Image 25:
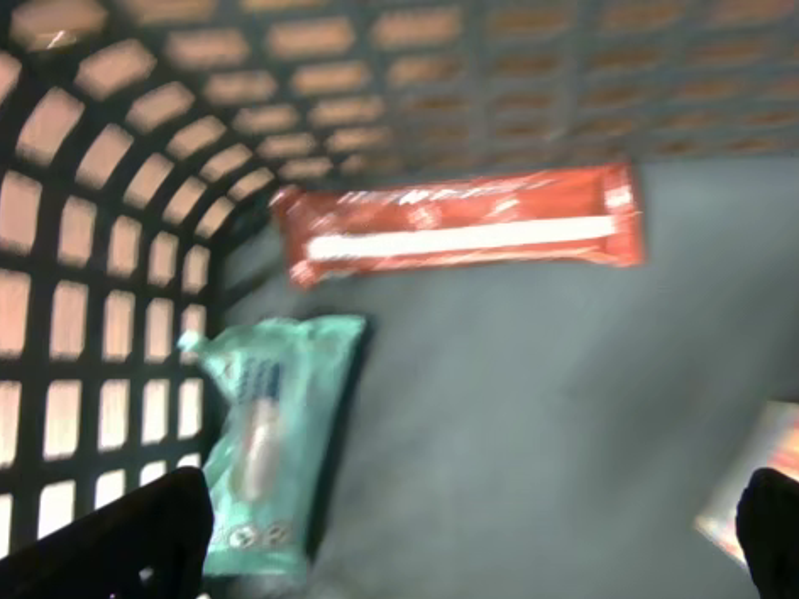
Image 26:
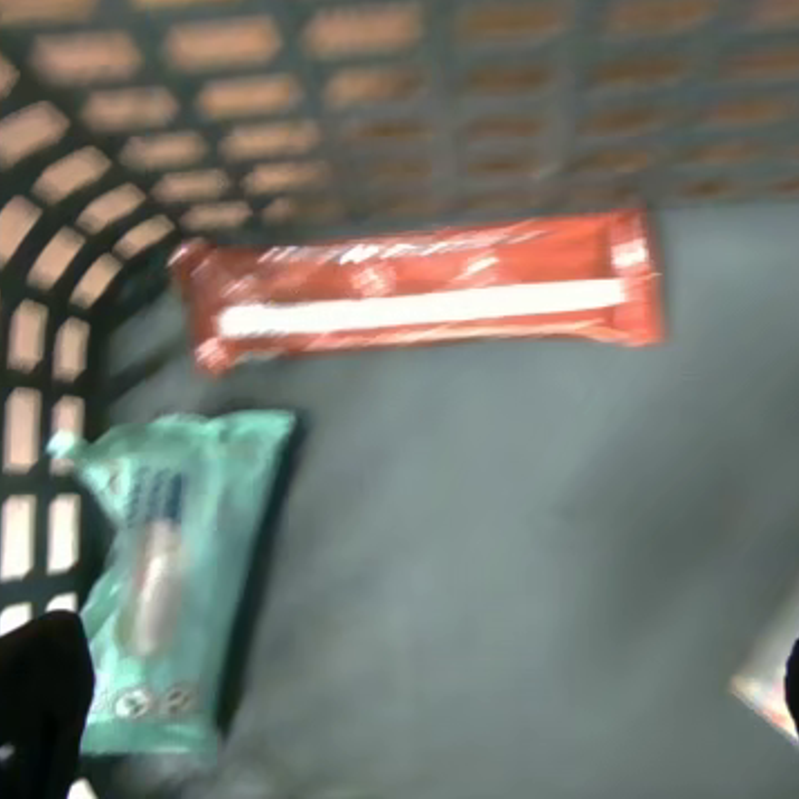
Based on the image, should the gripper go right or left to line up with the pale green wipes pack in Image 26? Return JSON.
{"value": "left"}
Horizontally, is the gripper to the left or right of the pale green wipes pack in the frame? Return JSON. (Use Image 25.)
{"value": "right"}
